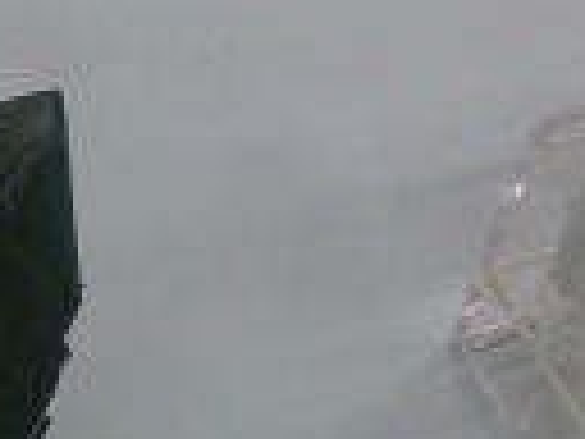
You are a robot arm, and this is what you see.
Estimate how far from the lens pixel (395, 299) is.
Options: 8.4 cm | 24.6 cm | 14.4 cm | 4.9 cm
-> 24.6 cm
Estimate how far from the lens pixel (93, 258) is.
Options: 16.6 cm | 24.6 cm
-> 24.6 cm
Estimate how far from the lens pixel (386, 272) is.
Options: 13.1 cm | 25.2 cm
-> 25.2 cm
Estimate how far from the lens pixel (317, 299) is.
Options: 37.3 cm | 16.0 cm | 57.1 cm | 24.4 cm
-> 24.4 cm
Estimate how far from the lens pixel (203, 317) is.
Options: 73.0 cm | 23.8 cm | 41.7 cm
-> 23.8 cm
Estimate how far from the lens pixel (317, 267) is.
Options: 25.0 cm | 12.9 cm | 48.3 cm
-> 25.0 cm
